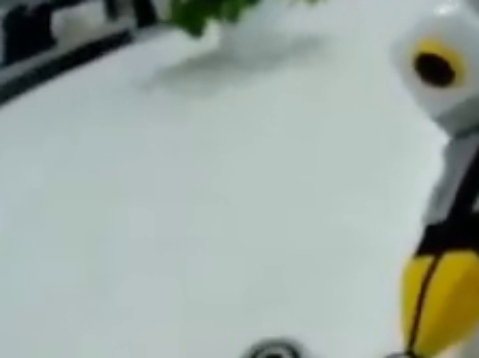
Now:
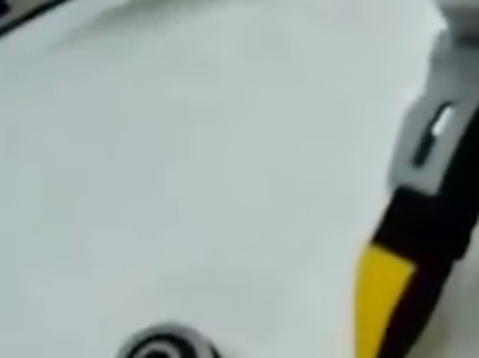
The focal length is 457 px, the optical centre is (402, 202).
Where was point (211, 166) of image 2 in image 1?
[290, 227]
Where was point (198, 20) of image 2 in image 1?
[258, 91]
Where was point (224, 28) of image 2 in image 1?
[283, 103]
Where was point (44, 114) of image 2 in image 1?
[127, 166]
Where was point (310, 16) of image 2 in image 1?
[357, 96]
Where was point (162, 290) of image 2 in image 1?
[262, 316]
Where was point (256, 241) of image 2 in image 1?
[331, 285]
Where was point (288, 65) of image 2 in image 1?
[343, 145]
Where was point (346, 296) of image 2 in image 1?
[396, 325]
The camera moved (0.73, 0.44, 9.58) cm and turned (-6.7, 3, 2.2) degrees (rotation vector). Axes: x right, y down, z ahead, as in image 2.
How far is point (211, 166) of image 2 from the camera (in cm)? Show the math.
Same point in image 1: (290, 227)
Lens distortion: too large to triangulate
Depth ≈ 26.0 cm
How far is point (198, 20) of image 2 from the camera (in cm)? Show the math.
Same point in image 1: (258, 91)
Lens distortion: too large to triangulate
Depth ≈ 52.0 cm
